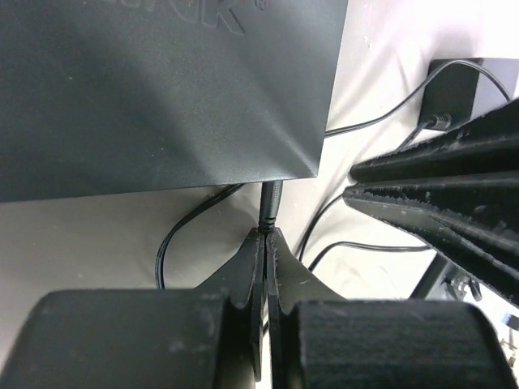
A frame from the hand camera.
how much further does the gripper need to advance to be level with the small black adapter at (460, 95)
[m]
0.089 m
am i left of the small black adapter at (460, 95)
(yes/no)
yes
